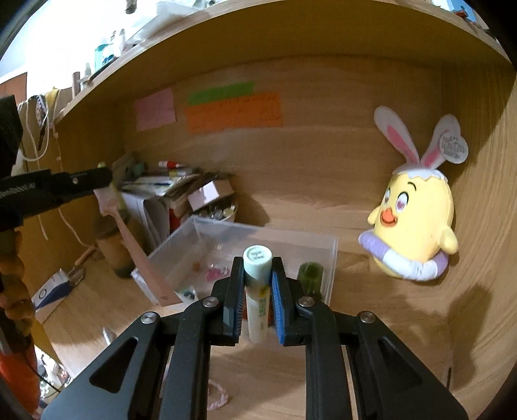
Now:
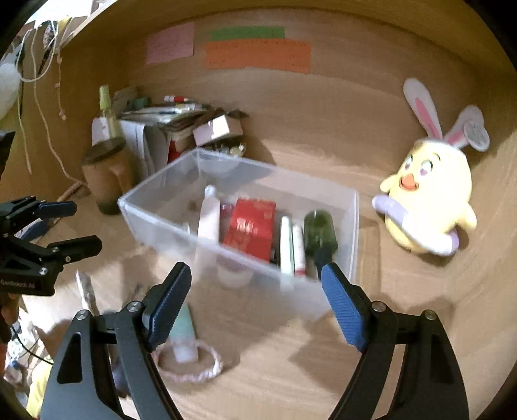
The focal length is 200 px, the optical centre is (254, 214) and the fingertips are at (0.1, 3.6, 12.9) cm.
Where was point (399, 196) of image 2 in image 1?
[381, 231]
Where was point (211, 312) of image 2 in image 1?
[217, 357]
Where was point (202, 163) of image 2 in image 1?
[199, 227]
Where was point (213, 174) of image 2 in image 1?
[211, 236]
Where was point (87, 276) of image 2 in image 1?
[113, 332]
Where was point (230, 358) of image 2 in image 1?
[234, 392]
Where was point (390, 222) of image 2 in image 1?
[374, 258]
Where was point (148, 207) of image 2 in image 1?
[157, 274]
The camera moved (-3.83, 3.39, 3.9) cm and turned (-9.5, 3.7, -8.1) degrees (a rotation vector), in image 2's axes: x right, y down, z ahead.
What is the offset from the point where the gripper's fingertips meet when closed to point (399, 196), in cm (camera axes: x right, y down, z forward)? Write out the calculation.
Match in image 1: (381, 231)
Lens distortion: too large to triangulate
Depth by eye ~ 23.4 cm
Right of the camera ~ 21.1 cm
Down from the camera ~ -2.7 cm
Offset = (right, down, depth) - fingertips = (21.1, -2.7, 23.4) - (0.1, 3.6, 12.9) = (21.0, -6.3, 10.5) cm
Would closing now pinch that exact spot? no
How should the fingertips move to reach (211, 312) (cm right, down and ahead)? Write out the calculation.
Match in image 1: (217, 357)
Lens distortion: too large to triangulate
Depth by eye ~ 19.0 cm
Right of the camera ~ -4.6 cm
Down from the camera ~ 10.3 cm
Offset = (right, down, depth) - fingertips = (-4.6, 10.3, 19.0) - (0.1, 3.6, 12.9) = (-4.7, 6.7, 6.1) cm
Would closing now pinch that exact spot? no
